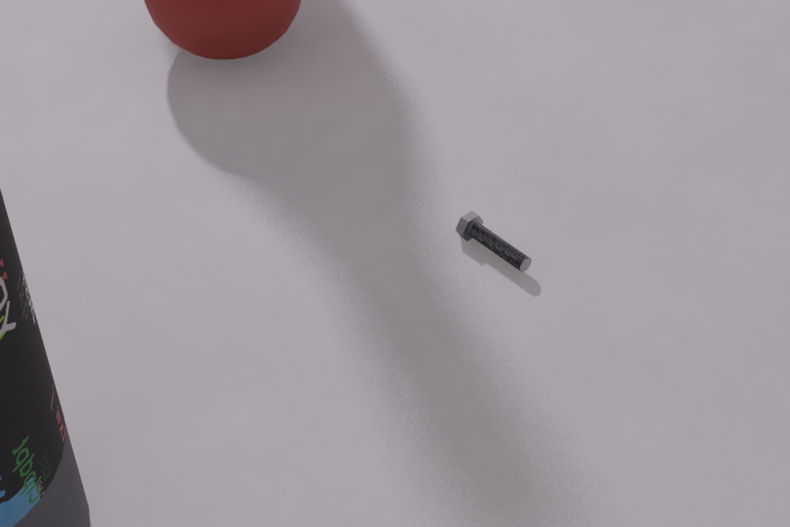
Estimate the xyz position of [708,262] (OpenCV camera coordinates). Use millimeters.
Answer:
(112, 0, 443)

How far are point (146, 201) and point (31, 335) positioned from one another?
0.17m

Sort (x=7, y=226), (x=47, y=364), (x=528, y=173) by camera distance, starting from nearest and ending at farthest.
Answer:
(x=7, y=226)
(x=47, y=364)
(x=528, y=173)

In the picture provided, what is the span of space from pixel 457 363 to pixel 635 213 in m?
0.10

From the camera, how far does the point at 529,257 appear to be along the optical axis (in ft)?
1.46

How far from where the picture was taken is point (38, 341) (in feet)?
1.01

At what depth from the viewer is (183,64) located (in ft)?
1.76

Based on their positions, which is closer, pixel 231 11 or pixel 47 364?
pixel 47 364

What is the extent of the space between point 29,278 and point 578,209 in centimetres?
20.1

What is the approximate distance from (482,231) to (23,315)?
194 millimetres

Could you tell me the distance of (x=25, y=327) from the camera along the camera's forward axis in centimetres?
29.6

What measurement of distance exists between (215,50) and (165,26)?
2.2 centimetres

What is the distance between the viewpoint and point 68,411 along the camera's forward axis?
0.39 metres

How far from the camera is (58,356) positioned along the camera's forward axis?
41.0cm

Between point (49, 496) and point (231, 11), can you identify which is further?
point (231, 11)

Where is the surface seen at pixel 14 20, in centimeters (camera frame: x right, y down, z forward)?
(-17.2, -11.0, 56.2)

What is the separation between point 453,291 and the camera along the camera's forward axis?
43.3 centimetres

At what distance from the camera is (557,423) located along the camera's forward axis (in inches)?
15.31

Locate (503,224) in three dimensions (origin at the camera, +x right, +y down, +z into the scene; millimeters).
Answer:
(40, -14, 458)

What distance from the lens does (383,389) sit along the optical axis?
0.40 metres

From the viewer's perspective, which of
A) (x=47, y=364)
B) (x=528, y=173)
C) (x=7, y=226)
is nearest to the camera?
(x=7, y=226)

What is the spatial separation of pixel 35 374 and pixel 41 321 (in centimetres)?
12.1
